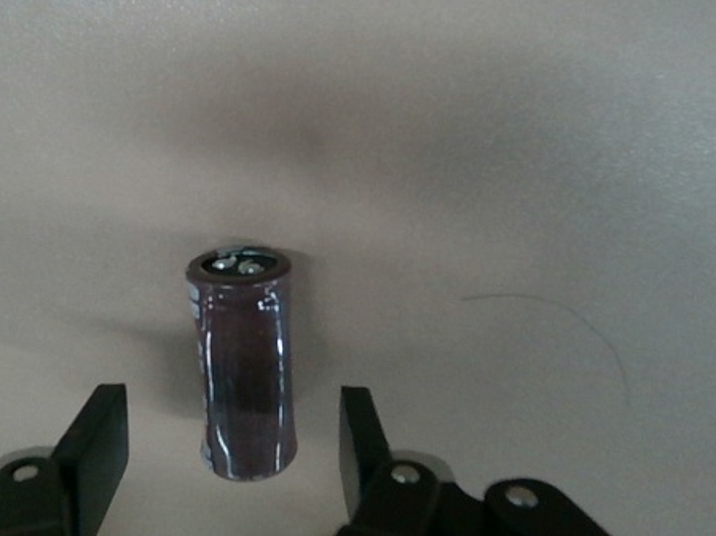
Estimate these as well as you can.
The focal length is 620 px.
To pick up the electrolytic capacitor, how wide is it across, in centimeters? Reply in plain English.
Around 2.5 cm across.
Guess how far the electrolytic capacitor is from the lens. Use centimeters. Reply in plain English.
The electrolytic capacitor sits about 16.3 cm away.
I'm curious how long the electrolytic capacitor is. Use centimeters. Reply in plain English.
It's about 6.5 cm long.
